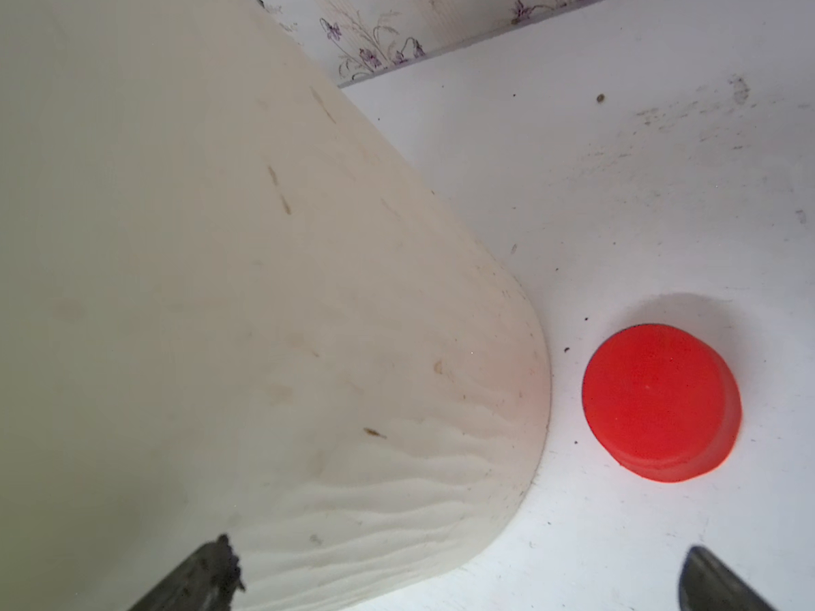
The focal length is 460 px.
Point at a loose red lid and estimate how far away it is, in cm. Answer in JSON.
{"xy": [660, 401], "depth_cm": 21.1}
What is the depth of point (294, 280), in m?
0.114
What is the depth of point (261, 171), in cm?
10.8
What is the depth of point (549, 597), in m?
0.242
